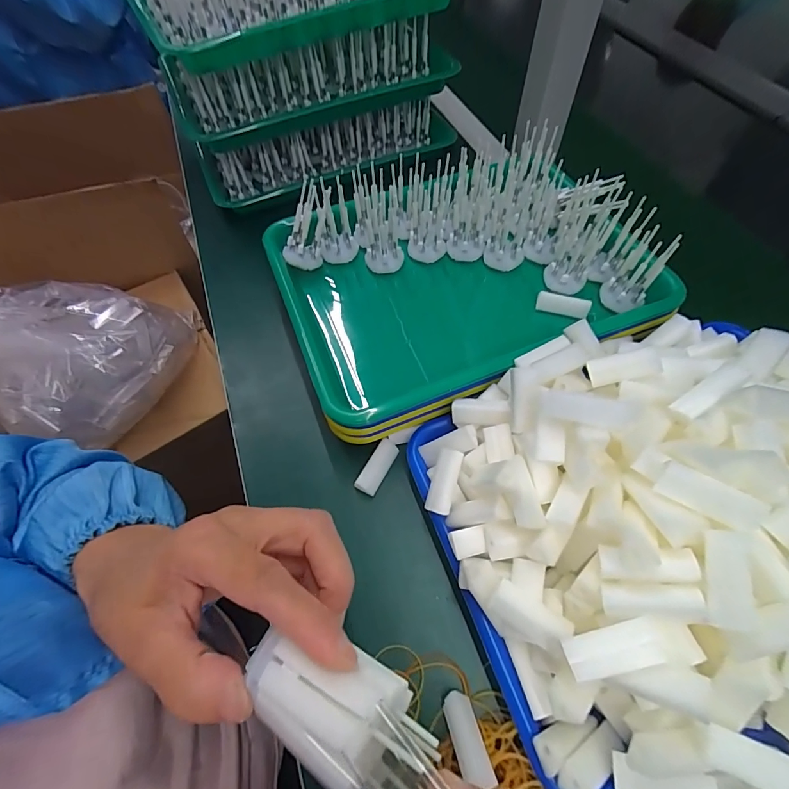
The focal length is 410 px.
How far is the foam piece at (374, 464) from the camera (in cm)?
34.1
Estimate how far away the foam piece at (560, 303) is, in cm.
37.7
